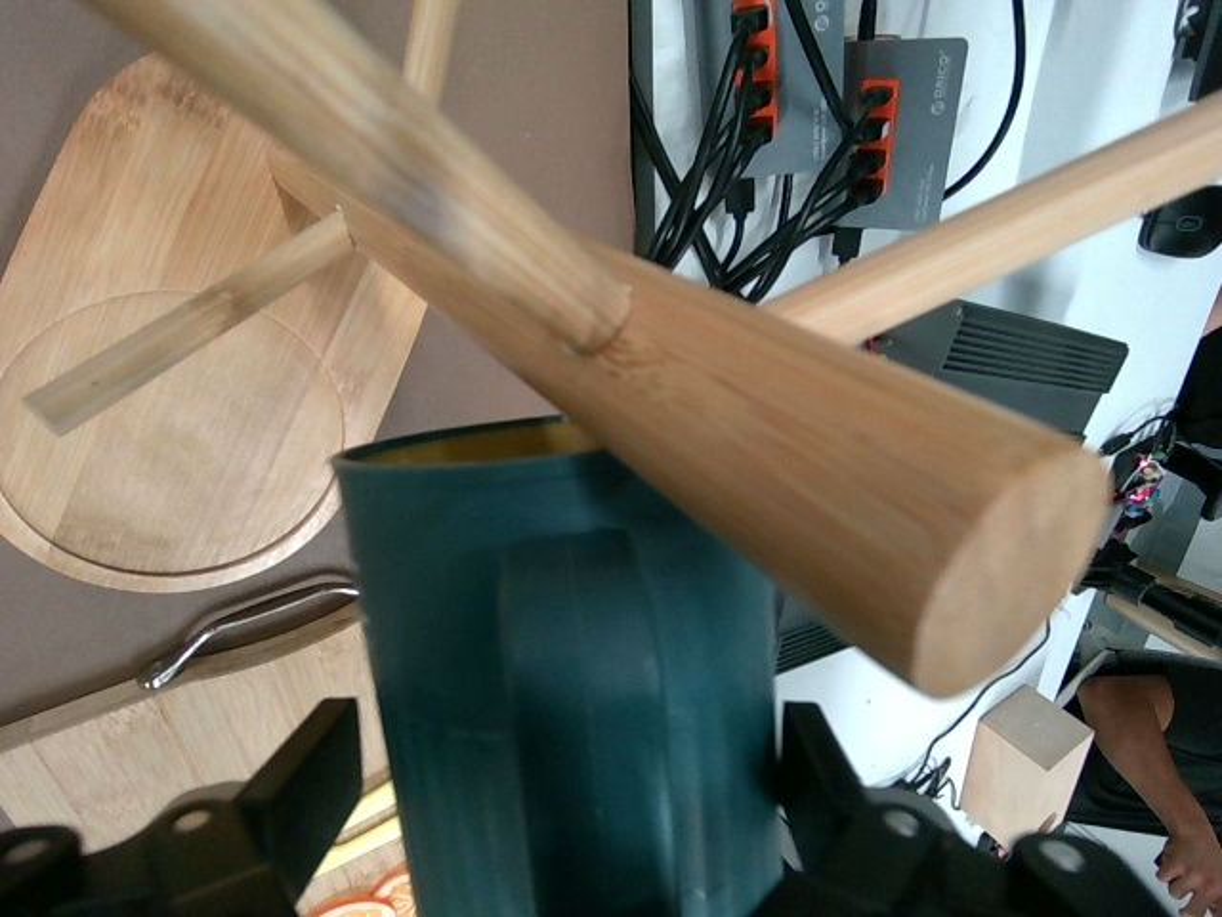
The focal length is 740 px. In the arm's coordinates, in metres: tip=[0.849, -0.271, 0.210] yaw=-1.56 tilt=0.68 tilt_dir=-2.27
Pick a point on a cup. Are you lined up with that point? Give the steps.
Cup: pixel (552, 612)
Where the gripper would land if it went straight down: (340, 419)
Offset right in the picture ≈ -0.018 m (measured parallel to the ground, though from here the point appears right of the landing spot)
Offset up in the picture ≈ 0.072 m (measured parallel to the ground, though from here the point appears below the landing spot)
Picture right, in the arm's axes = (cos(yaw), sin(yaw)) = (cos(-1.56), sin(-1.56)) = (0.011, -1.000)
Picture up, in the arm's axes = (-sin(yaw), cos(yaw)) = (1.000, 0.011)
Move = offset right × picture right + offset up × picture up = -0.018 × (0.011, -1.000) + 0.072 × (1.000, 0.011) = (0.072, 0.019) m
New position = tip + move = (0.849, -0.271) + (0.072, 0.019) = (0.921, -0.252) m
Length of the move = √(0.072² + 0.019²) = 0.074 m
Lined up (within 0.02 m)? 0.074 ≥ 0.02, so no
